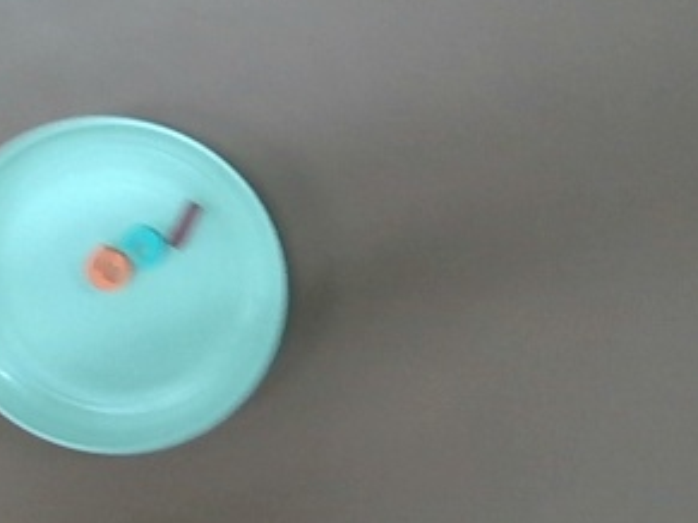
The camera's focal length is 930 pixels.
### Tell me the distance from the viewpoint to pixel (x=567, y=37). A rough figure will do. Don't use digits.
Fifty-five centimetres

### Less than 30 centimetres between the lens and the green plate @ (x=27, y=363)?
No

### More than 30 centimetres between the camera and pixel (x=536, y=375)?
Yes

### I need to know if pixel (x=430, y=178) is closer than 100 centimetres to the camera.
Yes

### In this picture, how far from the camera is pixel (x=380, y=128)? A rough figure will do. Don't use digits.
Fifty-five centimetres

### Tell me the distance between the camera and pixel (x=490, y=272). A rough figure will do. Don't use digits.
Fifty-eight centimetres

### Estimate the camera's range to pixel (x=610, y=171). A rough figure will do. Don't use digits.
Fifty-seven centimetres

